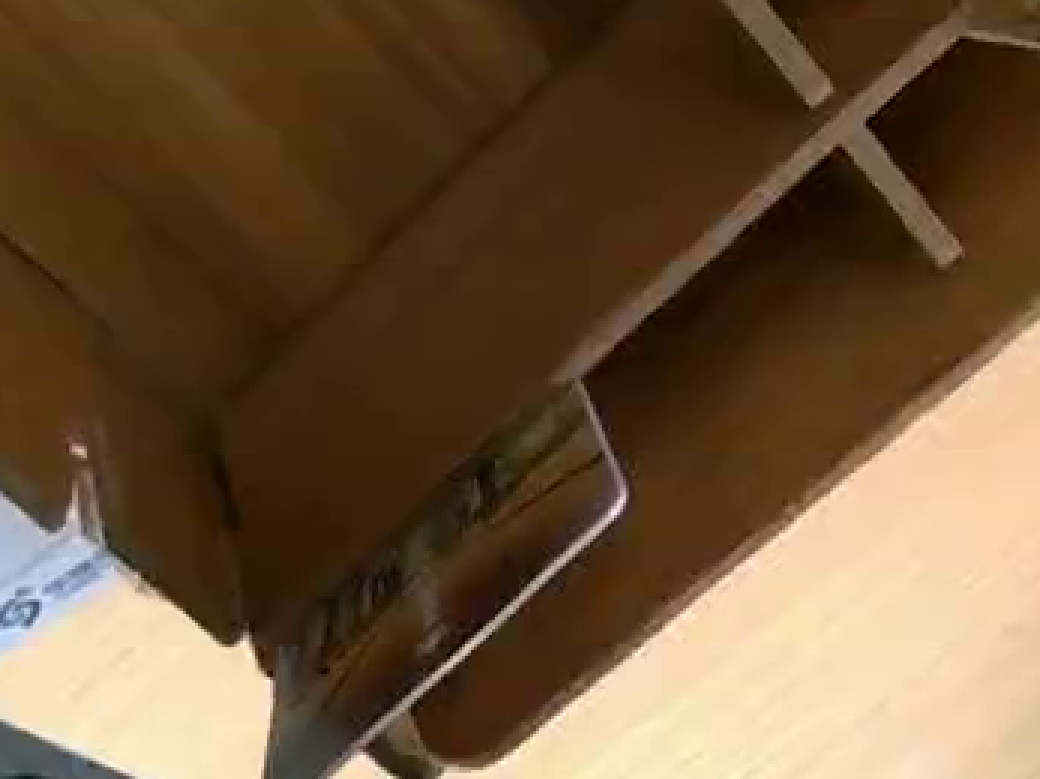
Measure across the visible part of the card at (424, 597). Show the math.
Real size: about 5.6 cm
Endpoints: (270, 740), (603, 433)
Size in pixels = sqrt((603 - 270)^2 + (740 - 433)^2) = 453 px
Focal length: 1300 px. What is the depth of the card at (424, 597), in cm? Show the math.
Depth = focal length * real size / size in pixels = 1300 * 5.6 / 453 = 16.1 cm
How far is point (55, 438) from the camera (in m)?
0.172
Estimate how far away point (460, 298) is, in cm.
18.2
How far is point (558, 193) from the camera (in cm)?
18.0
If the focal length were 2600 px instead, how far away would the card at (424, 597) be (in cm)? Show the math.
Depth = focal length * real size / size in pixels = 2600 * 5.6 / 453 = 32.1 cm
